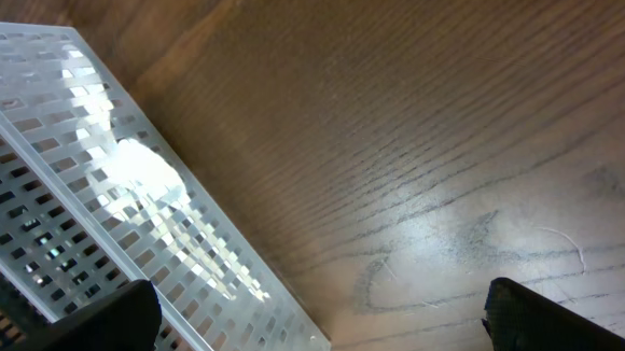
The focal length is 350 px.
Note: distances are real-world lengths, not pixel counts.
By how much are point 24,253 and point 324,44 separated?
0.843 ft

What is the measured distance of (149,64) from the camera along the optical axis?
0.239 meters

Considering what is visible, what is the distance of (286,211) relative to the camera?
0.830 ft

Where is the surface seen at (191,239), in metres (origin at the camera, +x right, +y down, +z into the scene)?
(-0.081, 0.043, 0.233)

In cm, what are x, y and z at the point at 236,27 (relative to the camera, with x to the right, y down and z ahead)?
(-4.5, -8.9, 21.0)

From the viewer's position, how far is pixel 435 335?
0.255 m

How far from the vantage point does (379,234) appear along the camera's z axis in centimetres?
23.5

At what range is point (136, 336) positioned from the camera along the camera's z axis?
86 millimetres

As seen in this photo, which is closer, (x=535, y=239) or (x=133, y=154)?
(x=535, y=239)

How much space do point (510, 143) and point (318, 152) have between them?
0.110 meters

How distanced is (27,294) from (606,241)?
370 millimetres

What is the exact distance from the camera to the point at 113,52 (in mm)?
245

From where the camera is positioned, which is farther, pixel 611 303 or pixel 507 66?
pixel 611 303

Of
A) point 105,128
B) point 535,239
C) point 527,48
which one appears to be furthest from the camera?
point 105,128

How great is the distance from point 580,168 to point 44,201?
372 mm

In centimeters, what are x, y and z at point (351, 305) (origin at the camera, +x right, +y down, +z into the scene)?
(3.1, 10.1, 27.0)

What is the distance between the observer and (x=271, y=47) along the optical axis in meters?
0.208

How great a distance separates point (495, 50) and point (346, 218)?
13.2 centimetres

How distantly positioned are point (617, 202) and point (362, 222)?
0.140 m

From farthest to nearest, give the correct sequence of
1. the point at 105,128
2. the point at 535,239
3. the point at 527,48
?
the point at 105,128, the point at 535,239, the point at 527,48

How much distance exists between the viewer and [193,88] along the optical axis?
23.6 cm

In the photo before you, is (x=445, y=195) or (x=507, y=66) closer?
(x=507, y=66)

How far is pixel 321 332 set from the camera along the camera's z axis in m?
0.292
